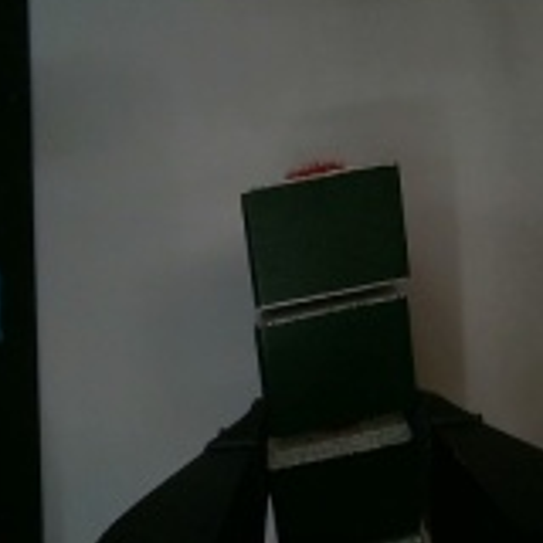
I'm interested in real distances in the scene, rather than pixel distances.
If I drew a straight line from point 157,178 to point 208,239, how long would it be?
1.0 in
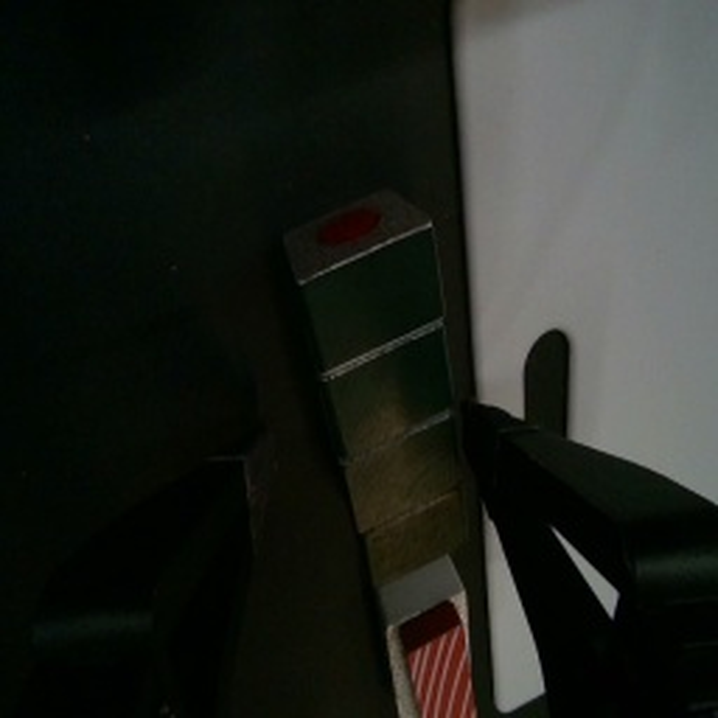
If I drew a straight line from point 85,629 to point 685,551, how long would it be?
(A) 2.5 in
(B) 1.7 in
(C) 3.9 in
C
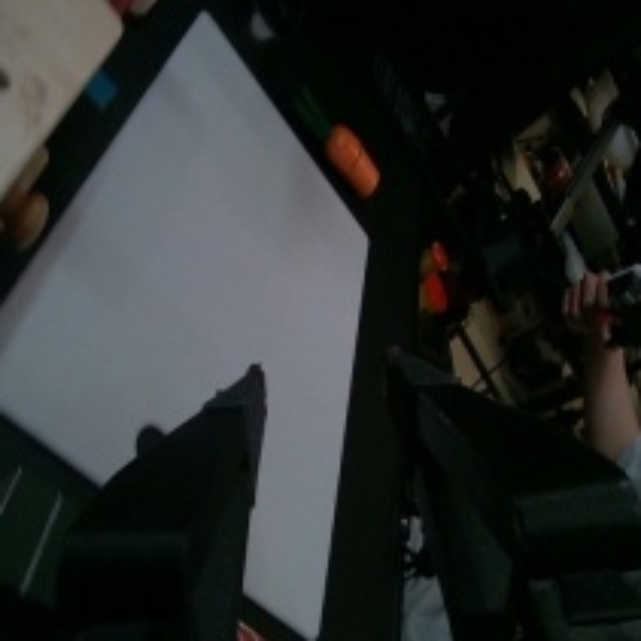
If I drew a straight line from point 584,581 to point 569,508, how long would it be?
0.3 in
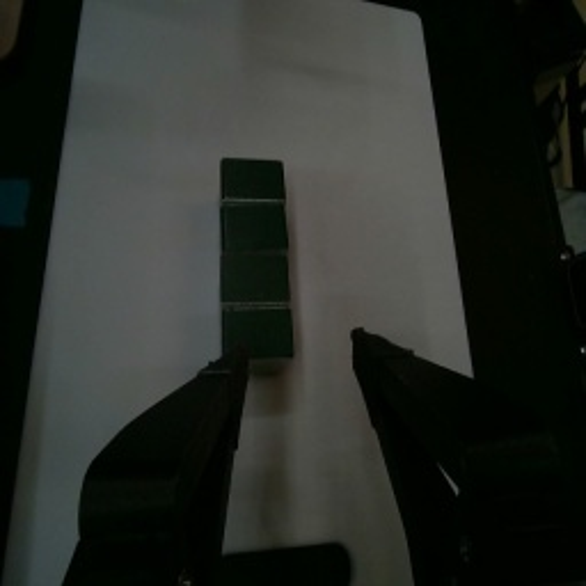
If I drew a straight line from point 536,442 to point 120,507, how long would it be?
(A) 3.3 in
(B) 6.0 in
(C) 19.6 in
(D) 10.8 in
A
